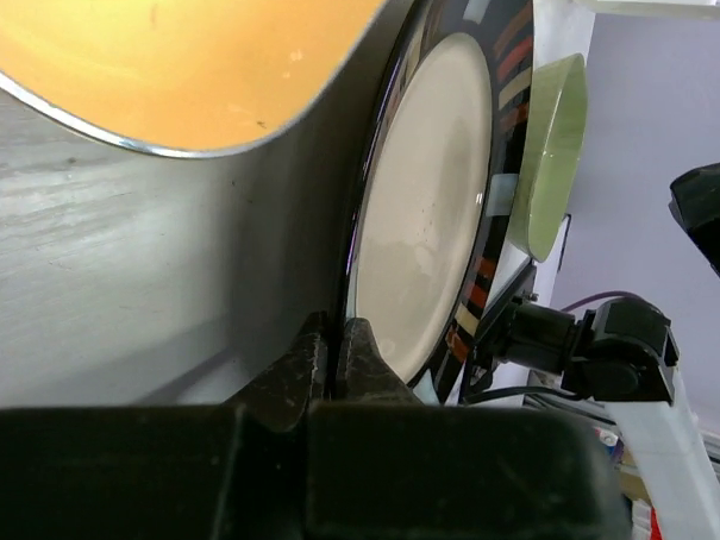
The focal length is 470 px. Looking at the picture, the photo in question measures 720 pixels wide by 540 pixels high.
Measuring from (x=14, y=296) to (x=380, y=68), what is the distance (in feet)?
0.481

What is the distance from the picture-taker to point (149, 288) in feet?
0.388

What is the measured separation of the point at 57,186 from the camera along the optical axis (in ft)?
0.308

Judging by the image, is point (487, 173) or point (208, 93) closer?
point (208, 93)

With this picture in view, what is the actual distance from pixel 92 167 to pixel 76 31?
0.086 feet

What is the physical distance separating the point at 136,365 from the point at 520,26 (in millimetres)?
216

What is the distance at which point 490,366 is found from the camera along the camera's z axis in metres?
0.459

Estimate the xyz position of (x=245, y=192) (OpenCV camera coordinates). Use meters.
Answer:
(-0.034, -0.023, 0.139)

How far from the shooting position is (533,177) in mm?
299

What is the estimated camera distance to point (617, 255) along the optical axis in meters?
0.662

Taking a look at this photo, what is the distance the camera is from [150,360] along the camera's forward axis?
124 mm

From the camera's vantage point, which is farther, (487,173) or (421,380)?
(487,173)

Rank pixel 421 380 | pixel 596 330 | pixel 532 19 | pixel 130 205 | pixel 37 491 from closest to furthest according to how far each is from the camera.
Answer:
pixel 37 491 < pixel 130 205 < pixel 532 19 < pixel 421 380 < pixel 596 330

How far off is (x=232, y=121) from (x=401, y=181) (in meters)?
0.129

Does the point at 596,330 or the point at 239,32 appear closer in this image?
the point at 239,32

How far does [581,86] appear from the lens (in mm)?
359

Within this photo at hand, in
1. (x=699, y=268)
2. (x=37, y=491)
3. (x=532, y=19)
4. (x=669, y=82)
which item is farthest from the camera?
(x=699, y=268)

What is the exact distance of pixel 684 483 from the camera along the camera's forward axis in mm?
414

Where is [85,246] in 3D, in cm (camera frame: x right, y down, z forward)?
(-6.0, -0.5, 10.2)

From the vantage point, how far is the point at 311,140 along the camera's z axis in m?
0.159

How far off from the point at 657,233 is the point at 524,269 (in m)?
0.247

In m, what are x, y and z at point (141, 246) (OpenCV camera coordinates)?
(-0.054, -0.006, 0.114)

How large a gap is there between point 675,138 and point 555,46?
0.287 meters
